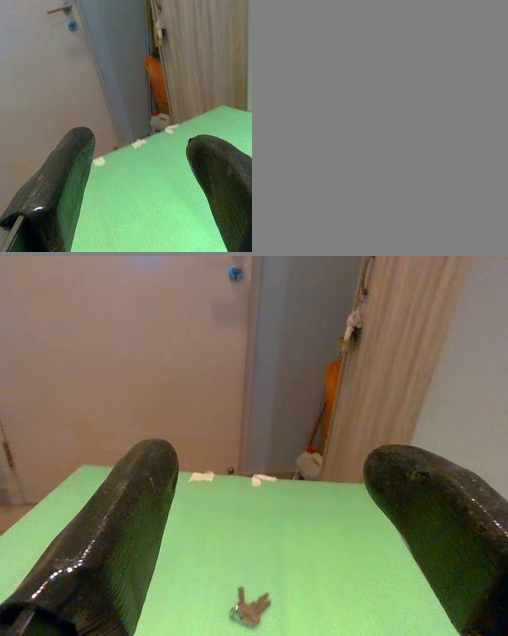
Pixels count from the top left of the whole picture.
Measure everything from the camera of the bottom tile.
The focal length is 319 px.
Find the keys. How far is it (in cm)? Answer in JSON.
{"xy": [250, 609], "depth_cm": 34.2}
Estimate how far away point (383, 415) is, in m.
0.735
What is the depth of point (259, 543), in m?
0.442
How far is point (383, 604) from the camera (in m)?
0.365
